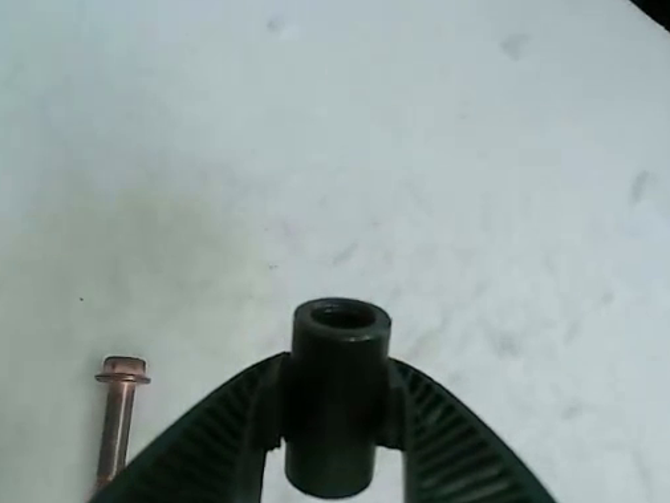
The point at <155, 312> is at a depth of 25.9 cm.
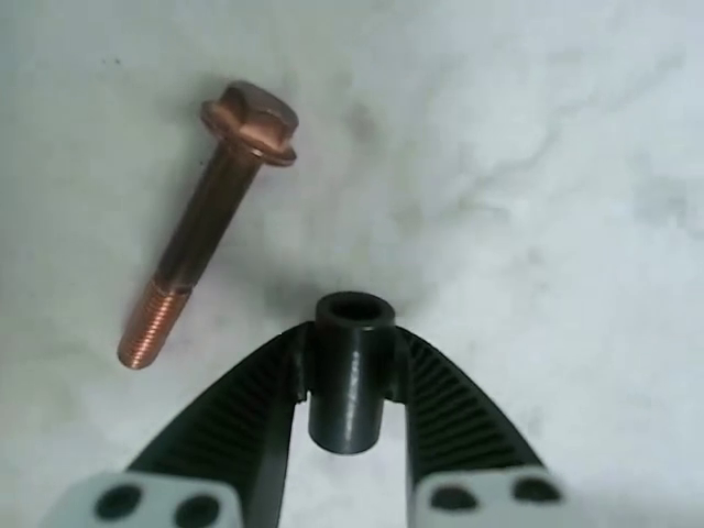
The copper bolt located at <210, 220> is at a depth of 10.9 cm.
